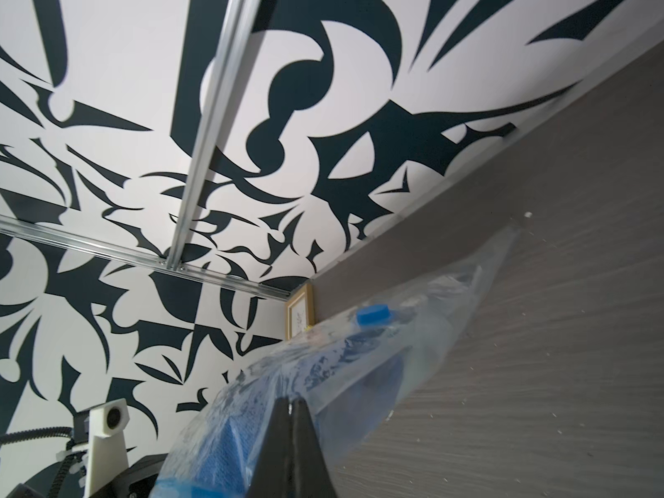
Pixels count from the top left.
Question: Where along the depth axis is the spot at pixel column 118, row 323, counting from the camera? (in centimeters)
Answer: 69.2

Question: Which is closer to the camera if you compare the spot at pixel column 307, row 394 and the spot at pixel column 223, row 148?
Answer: spot at pixel column 307, row 394

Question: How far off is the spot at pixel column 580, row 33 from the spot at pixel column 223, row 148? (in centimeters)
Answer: 50.4

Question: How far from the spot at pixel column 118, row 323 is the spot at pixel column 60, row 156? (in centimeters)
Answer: 43.3

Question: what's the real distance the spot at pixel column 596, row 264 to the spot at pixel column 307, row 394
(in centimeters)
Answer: 37.2

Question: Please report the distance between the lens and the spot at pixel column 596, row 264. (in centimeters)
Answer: 34.0

